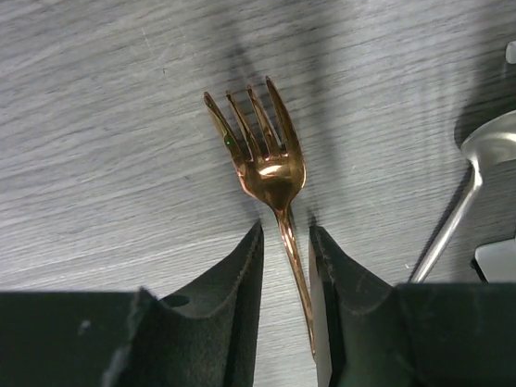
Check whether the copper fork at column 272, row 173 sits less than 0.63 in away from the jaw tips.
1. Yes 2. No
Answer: 2
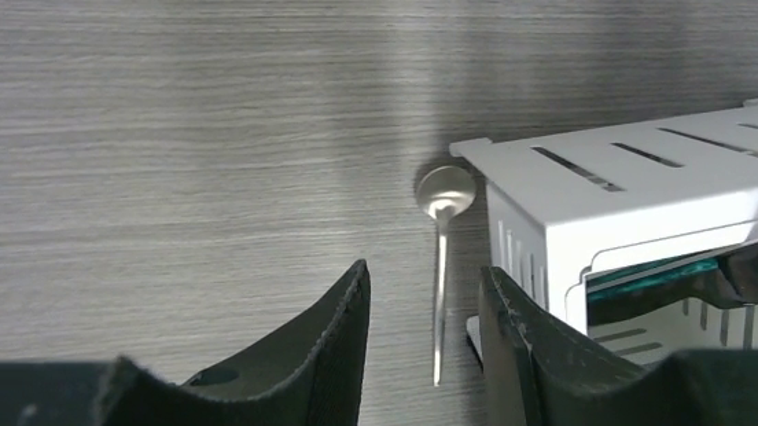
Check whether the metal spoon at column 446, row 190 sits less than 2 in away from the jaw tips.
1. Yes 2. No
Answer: 2
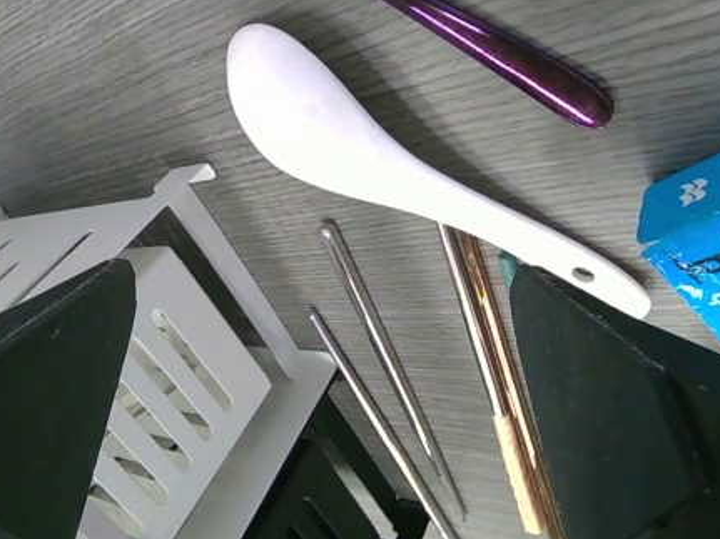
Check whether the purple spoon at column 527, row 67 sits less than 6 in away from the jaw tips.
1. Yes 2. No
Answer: 1
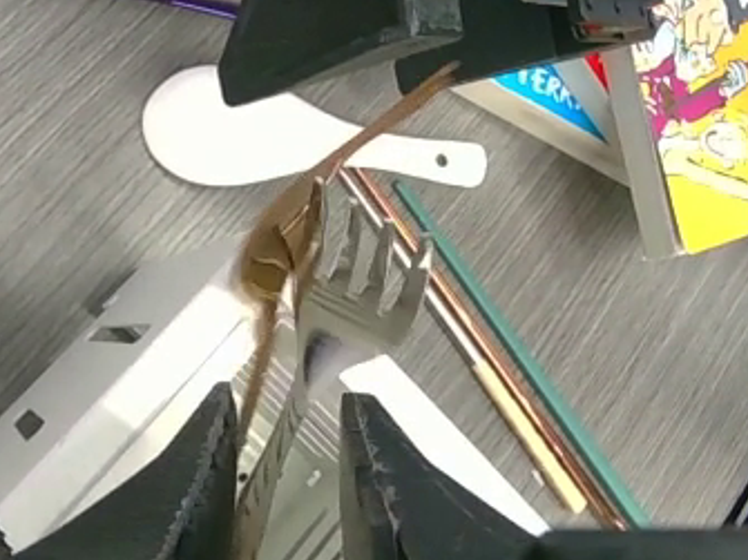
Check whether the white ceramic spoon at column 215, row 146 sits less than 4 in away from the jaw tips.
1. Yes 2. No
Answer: 2
